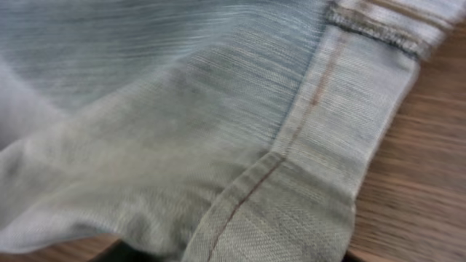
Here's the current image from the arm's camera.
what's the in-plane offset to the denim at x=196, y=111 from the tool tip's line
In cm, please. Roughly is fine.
Left by 2cm, up by 3cm
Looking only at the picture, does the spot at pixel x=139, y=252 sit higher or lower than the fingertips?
Lower
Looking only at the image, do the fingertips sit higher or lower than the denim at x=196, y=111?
Lower
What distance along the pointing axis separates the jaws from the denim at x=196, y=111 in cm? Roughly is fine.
3cm
